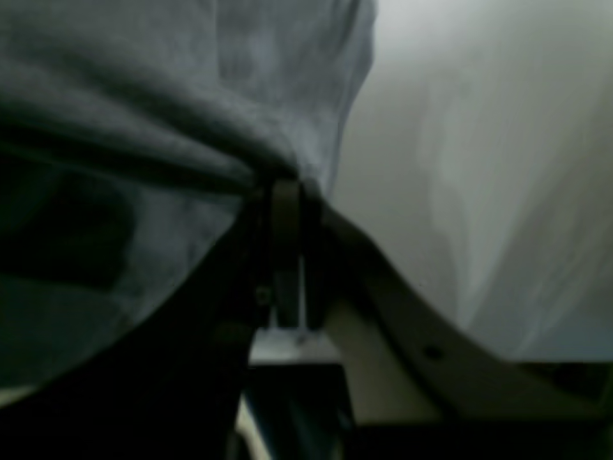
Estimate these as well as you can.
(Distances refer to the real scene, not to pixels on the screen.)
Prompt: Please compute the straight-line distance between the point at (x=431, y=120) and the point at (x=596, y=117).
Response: 24.1 cm

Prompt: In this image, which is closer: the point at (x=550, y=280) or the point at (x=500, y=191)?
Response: the point at (x=500, y=191)

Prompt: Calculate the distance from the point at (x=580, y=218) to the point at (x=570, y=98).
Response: 13.4 cm

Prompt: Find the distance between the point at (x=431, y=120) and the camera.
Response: 26.8 cm

